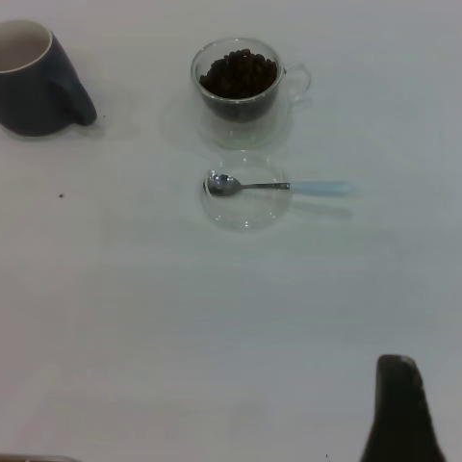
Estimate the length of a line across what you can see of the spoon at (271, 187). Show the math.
Real size ≈ 13.7 cm
Edge pixels: (204, 182), (344, 194)
Apparent size = √((344 - 204)² + (194 - 182)²) = 141 px
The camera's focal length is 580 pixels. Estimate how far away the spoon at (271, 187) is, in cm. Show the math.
Depth = focal length · real size / apparent size = 580 · 13.7 / 141 = 56.4 cm
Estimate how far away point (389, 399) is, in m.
0.103
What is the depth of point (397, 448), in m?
0.089
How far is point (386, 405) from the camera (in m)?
0.102
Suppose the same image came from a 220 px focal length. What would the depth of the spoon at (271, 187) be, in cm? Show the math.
Depth = focal length · real size / apparent size = 220 · 13.7 / 141 = 21.4 cm
